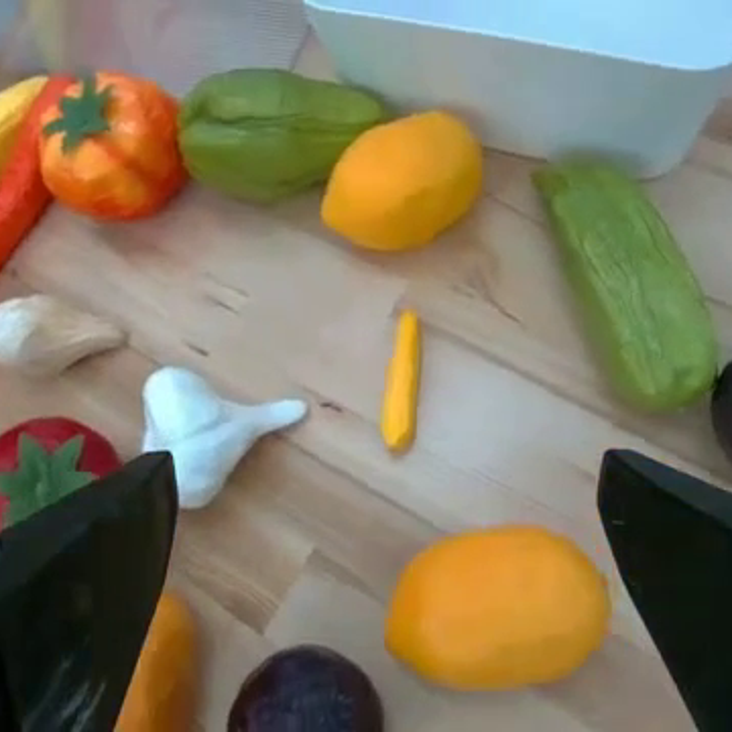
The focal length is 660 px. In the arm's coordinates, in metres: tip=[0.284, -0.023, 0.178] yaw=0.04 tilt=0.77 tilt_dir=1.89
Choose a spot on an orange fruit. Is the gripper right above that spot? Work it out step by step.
Orange fruit: at (497, 606)
Going straight down, the gripper lands at: (460, 561)
Error right in the picture ≈ 0.011 m
Error up in the picture ≈ -0.015 m
Picture right, in the arm's axes = (cos(yaw), sin(yaw)) = (cos(0.04), sin(0.04)) = (0.999, 0.040)
Picture up, in the arm's axes = (-sin(yaw), cos(yaw)) = (-0.040, 0.999)
Move = error right × picture right + error up × picture up = 0.011 × (0.999, 0.040) + (-0.015) × (-0.040, 0.999) = (0.012, -0.015) m
Goal = tip + move = (0.284, -0.023) + (0.012, -0.015) = (0.296, -0.038) m
Length of the move = √(0.012² + (-0.015)²) = 0.019 m
Lined up (within 0.02 m)? 0.019 < 0.02, so yes
